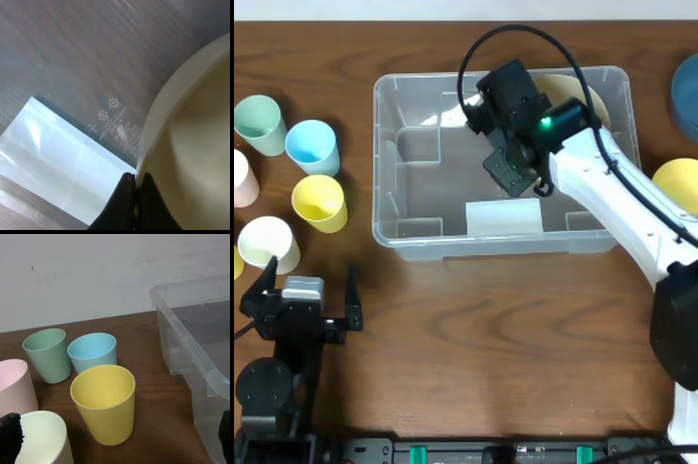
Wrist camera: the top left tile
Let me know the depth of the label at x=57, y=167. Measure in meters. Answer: 0.196
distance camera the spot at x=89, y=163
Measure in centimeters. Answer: 19.7
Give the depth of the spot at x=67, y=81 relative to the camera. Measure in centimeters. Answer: 18.4
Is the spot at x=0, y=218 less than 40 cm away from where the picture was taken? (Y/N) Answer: Y
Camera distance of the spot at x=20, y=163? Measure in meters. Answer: 0.193
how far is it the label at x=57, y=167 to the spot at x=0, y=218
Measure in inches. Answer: 2.7
